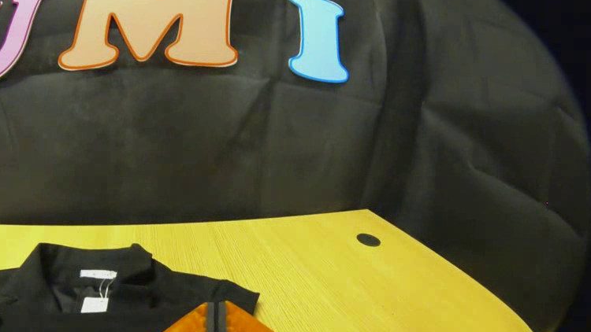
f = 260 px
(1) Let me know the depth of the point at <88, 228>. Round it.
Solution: approx. 31 centimetres
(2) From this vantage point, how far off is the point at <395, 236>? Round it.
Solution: approx. 57 centimetres
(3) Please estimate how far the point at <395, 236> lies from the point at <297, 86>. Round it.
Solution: approx. 45 centimetres
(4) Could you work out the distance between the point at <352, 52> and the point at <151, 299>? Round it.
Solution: approx. 70 centimetres
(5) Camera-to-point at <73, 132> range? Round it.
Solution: approx. 30 centimetres
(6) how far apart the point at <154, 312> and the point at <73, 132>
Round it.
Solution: approx. 37 centimetres
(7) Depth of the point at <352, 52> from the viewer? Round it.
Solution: approx. 57 centimetres
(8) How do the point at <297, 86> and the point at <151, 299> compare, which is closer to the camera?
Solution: the point at <151, 299>
